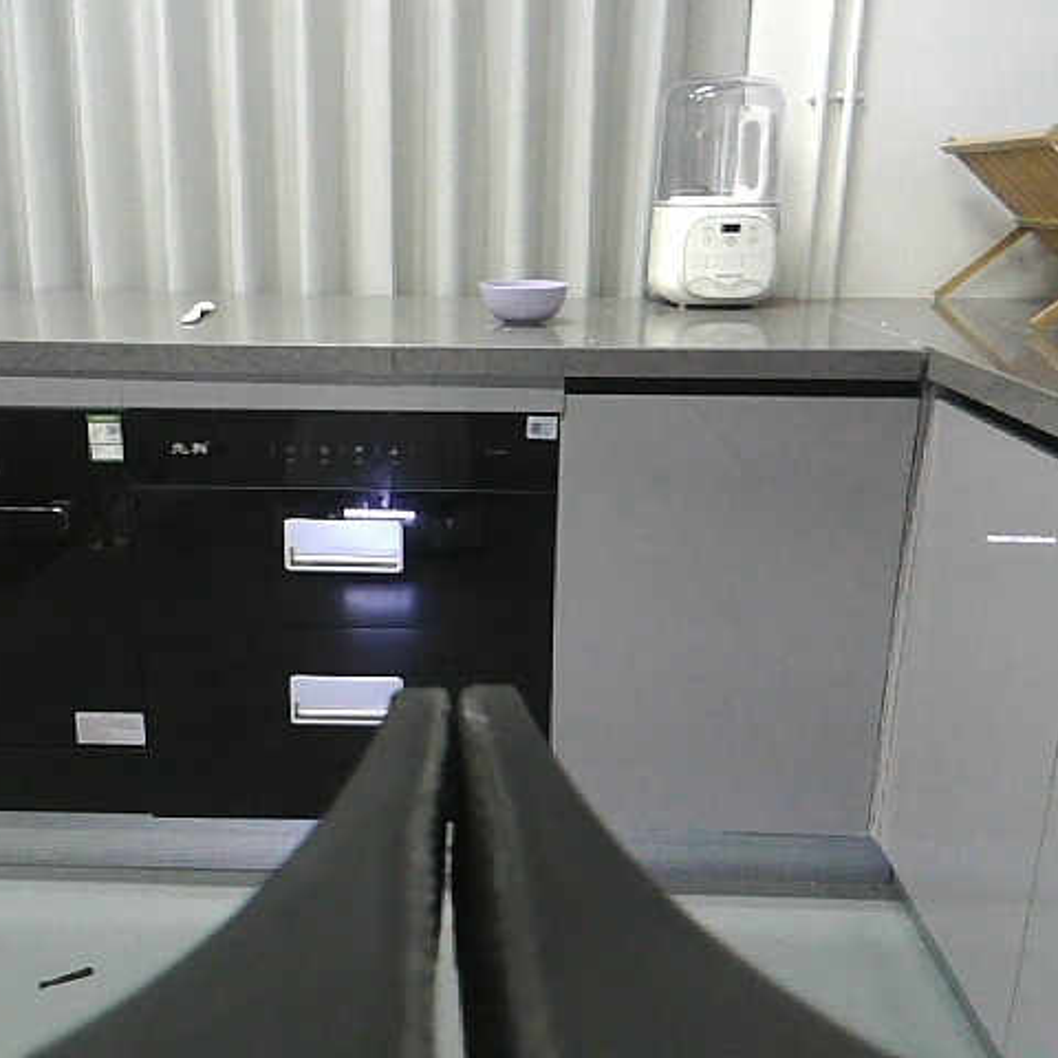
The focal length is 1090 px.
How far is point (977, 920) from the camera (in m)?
1.277
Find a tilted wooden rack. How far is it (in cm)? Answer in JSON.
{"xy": [1054, 210], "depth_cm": 171.5}
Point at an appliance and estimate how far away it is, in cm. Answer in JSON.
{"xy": [717, 197], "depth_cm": 181.8}
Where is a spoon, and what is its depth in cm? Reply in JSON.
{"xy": [195, 314], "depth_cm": 166.5}
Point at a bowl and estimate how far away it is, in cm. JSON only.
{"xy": [525, 300], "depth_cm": 158.4}
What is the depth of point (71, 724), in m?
1.618
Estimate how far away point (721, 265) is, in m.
1.796
